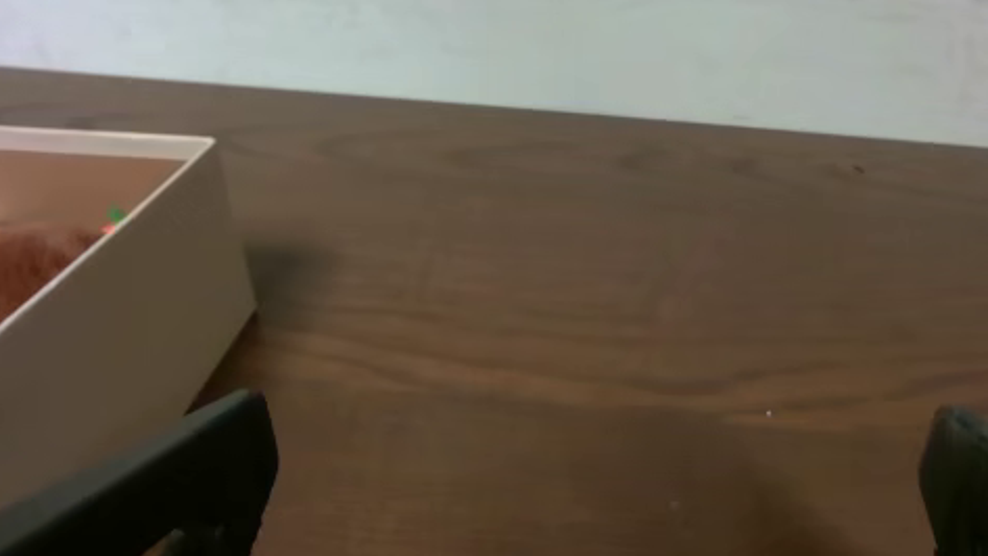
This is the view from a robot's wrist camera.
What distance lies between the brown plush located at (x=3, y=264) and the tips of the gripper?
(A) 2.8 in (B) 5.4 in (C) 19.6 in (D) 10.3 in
D
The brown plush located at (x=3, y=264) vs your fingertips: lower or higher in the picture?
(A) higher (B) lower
A
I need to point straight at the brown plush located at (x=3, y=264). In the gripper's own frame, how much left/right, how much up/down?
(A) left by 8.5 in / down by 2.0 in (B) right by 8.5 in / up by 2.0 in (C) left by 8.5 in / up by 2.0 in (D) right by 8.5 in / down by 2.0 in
A
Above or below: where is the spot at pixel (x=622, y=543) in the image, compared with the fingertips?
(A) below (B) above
A
